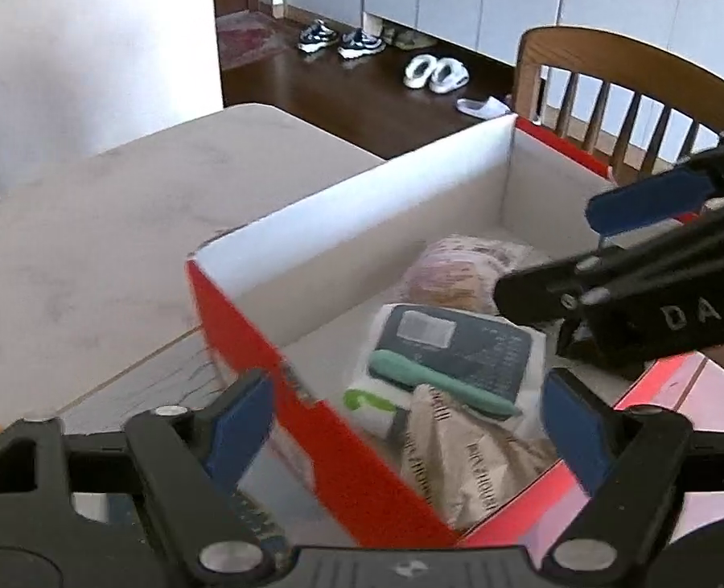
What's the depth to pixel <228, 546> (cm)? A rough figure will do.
7 centimeters.
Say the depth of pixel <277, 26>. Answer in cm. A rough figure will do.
283 centimeters.
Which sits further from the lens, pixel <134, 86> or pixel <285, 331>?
Pixel <134, 86>.
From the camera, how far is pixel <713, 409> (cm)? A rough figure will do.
37 centimeters.
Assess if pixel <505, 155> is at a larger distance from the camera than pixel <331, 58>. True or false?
False.
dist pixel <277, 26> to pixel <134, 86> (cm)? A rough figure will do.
184 centimeters.
